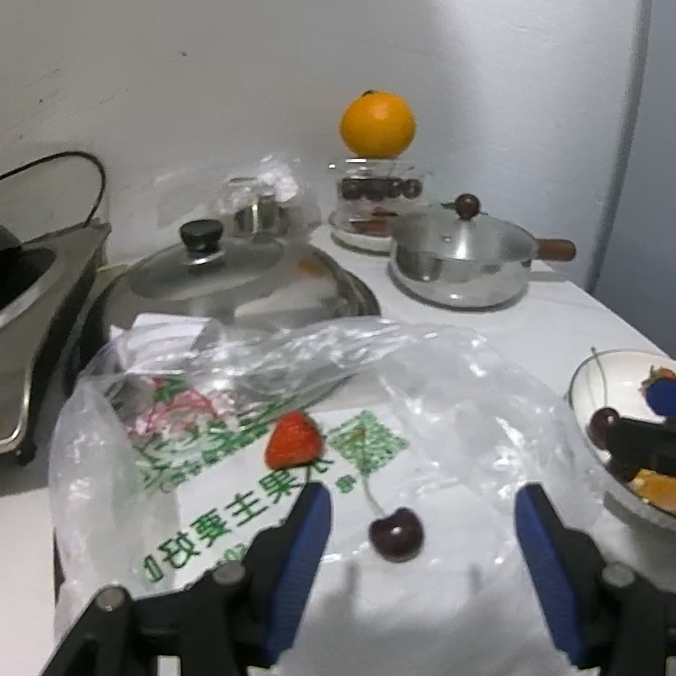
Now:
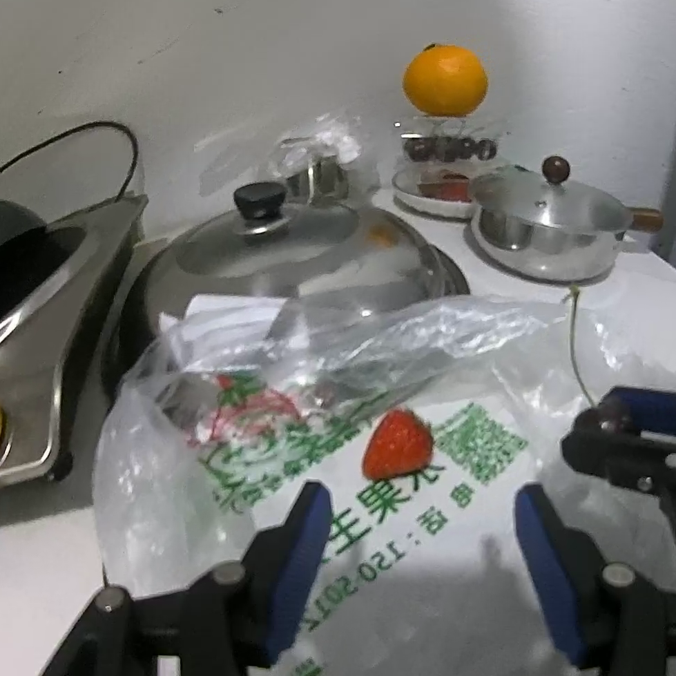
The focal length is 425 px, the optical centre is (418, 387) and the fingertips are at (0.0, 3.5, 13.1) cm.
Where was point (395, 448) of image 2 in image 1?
[291, 443]
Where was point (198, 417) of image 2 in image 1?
[138, 412]
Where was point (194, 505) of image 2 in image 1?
[129, 485]
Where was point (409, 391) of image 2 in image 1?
[313, 398]
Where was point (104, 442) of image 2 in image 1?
[60, 428]
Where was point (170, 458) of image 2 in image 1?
[113, 445]
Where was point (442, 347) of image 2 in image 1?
[333, 360]
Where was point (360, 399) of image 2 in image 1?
[267, 402]
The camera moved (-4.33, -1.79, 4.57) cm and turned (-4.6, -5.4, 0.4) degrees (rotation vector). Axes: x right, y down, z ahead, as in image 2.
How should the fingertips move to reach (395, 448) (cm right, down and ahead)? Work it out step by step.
Match in image 1: (291, 443)
Lens distortion: too large to triangulate
Depth ≈ 21.2 cm
Right of the camera = (x - centre x) × depth / focal length = (395 - 418) × 21.2 / 425 = -1.1 cm
Down from the camera = (y - centre y) × depth / focal length = (448 - 387) × 21.2 / 425 = 3.0 cm
From the fingertips = (right, down, depth) - fingertips = (-1.1, 3.0, 21.2) - (0.0, 3.5, 13.1) = (-1.1, -0.5, 8.1) cm
Between the fingers? no
